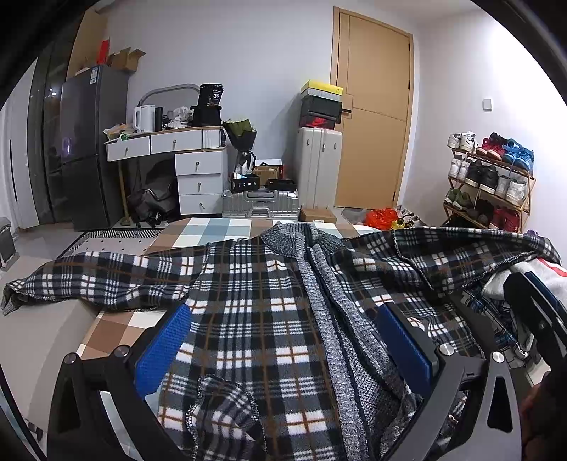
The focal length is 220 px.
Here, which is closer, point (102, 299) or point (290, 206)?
point (102, 299)

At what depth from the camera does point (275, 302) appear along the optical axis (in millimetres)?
333

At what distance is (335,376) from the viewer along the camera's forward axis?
0.717 feet

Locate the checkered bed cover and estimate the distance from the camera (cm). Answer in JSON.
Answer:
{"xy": [220, 227], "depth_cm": 56.5}

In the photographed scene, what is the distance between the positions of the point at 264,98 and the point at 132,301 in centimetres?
175.8

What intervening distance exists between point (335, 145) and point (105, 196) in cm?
173.9

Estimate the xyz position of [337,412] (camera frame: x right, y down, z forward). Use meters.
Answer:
(0.058, 0.182, 0.179)

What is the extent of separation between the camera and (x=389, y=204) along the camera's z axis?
2.119 m

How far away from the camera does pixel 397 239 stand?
0.421 metres

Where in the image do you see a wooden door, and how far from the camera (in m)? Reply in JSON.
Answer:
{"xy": [372, 106], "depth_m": 1.605}

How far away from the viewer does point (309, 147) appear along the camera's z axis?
1304 millimetres

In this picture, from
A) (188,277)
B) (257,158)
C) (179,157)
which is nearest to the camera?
(188,277)

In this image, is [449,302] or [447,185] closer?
[449,302]

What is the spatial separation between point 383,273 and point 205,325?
1.039ft

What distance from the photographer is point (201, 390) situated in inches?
7.28

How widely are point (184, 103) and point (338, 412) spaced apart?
1940mm

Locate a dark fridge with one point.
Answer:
(88, 141)

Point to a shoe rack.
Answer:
(492, 177)

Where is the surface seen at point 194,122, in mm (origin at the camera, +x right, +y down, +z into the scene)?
(-594, -796, 1219)

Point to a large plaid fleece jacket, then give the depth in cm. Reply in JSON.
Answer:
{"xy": [247, 283], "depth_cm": 36.4}

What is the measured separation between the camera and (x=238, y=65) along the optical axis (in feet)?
4.317

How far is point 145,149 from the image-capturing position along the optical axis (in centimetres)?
115.7
